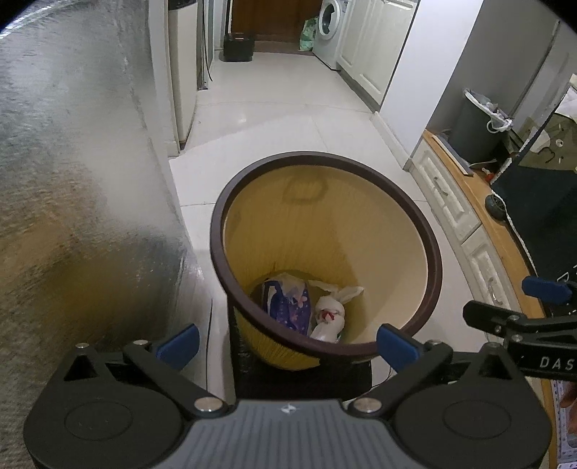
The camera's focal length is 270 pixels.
Question: Quick one: the surface at (x=313, y=286) nearer the lens than the purple pack at (x=289, y=305)? Return a boolean.
Answer: False

Question: Between the white bag at (x=330, y=314) and the surface at (x=412, y=320), which is at greater depth?
Answer: The white bag at (x=330, y=314).

Question: Please report the distance between the lens and the surface at (x=494, y=140).
Answer: Approximately 76.9cm.

Question: Any idea how far the surface at (x=211, y=419) is from the purple pack at (x=289, y=305)?
Answer: Approximately 35.5cm.

Question: Does the surface at (x=352, y=222) lie farther from the camera than the surface at (x=211, y=419)? Return a boolean.
Answer: True

Question: If you measured from the camera, would the surface at (x=406, y=352) or the surface at (x=384, y=275) be closer?
Answer: The surface at (x=406, y=352).

Question: Between the white bag at (x=330, y=314) and the surface at (x=352, y=222), what's the distance?
Answer: Approximately 15.5cm.

